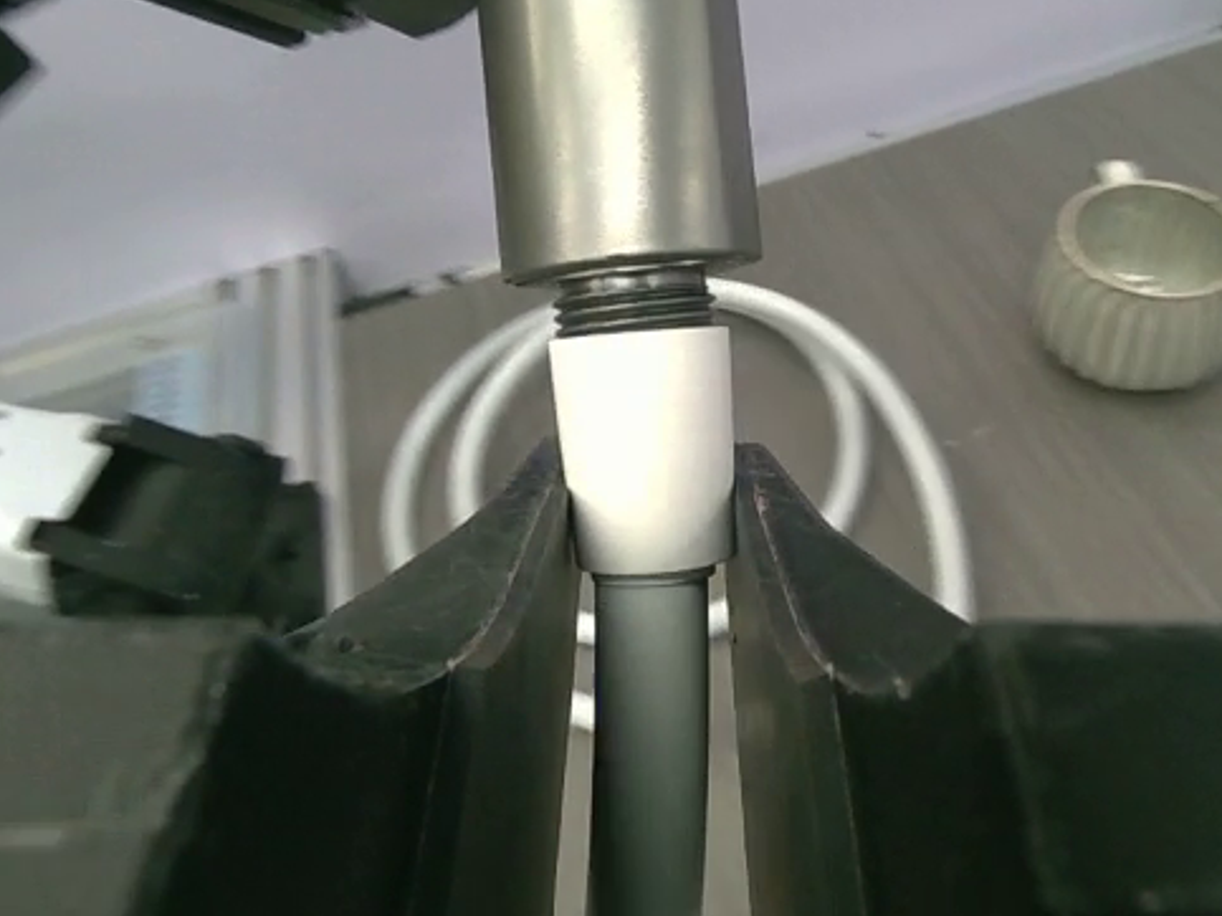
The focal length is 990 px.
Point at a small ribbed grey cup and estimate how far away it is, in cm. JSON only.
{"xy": [1109, 284], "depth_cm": 45.5}
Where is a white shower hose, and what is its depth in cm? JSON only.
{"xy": [507, 355], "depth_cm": 58.5}
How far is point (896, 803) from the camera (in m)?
0.050
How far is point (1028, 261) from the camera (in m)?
0.577
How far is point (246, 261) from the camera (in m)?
0.690
